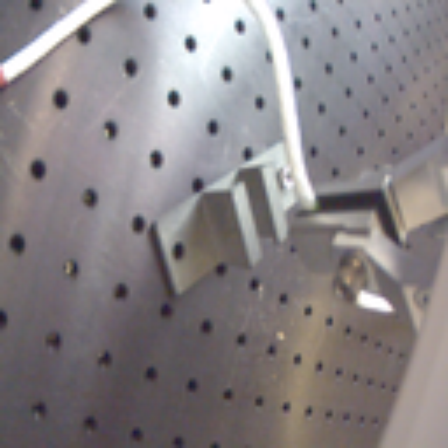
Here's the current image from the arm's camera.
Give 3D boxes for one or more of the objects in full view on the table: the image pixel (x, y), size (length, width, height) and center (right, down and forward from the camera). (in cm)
- gray metal bracket: [225, 222]; [9.1, 3.1, 3.0]; [1.1, -0.5, 19.1] cm

